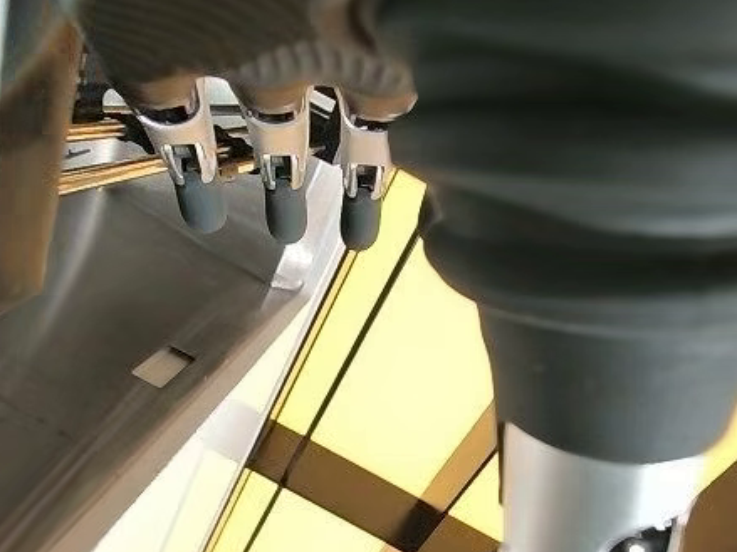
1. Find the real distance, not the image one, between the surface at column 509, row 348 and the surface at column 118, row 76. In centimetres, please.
~8.6 cm
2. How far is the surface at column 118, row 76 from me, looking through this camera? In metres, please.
~0.101 m
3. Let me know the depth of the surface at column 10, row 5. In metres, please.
~0.089 m
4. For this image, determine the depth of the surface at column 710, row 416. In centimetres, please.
~6.8 cm
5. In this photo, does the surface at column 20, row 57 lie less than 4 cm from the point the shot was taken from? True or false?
false
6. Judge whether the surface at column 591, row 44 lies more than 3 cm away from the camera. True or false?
true
